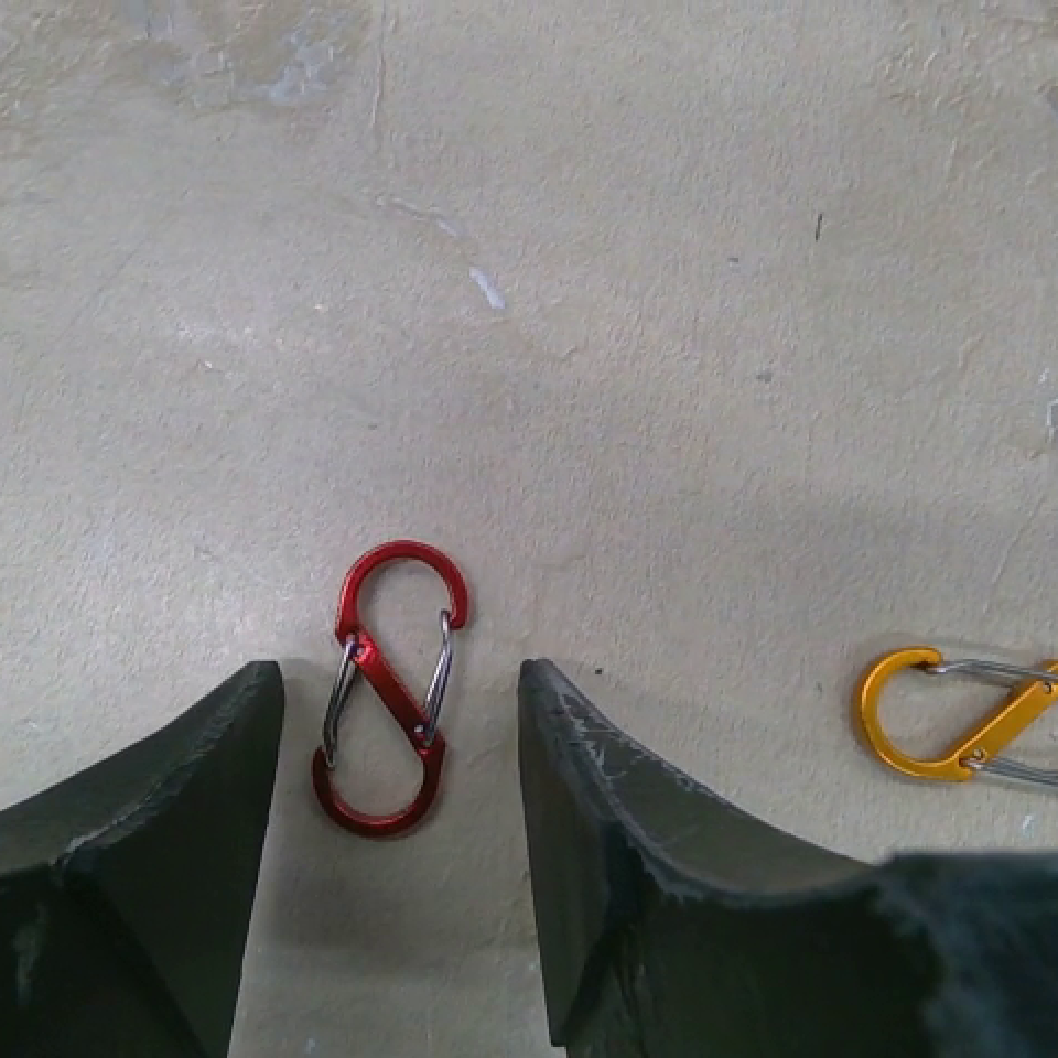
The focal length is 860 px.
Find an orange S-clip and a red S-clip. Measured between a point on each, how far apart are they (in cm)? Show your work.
Orange S-clip: at (1039, 688), depth: about 14.5 cm
Red S-clip: at (362, 660), depth: about 15.2 cm
Offset across the image: about 11.6 cm
Depth offset = 15.2 - 14.5 = 0.7 cm
Total distance = sqrt(offset across the image^2 + depth offset^2) = sqrt(11.6^2 + 0.7^2) = 11.6 cm
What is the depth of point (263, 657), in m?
0.15
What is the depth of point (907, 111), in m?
0.16
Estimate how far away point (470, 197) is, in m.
0.16
